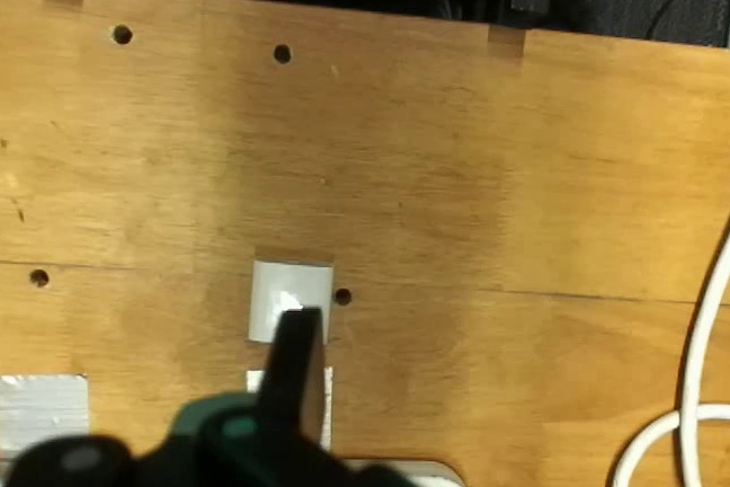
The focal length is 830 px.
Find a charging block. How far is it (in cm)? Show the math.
Location: (287, 284)
Edge pixels: (251, 300), (329, 306)
Apparent size = √((329 − 251)² + (306 − 300)²) = 78 px
True size ≈ 4.1 cm
Distance from the camera = focal length × true size / apparent size = 830 × 4.1 / 78 = 43.6 cm
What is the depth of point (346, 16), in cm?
42.9
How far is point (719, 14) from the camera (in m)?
0.546
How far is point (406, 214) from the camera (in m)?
0.453
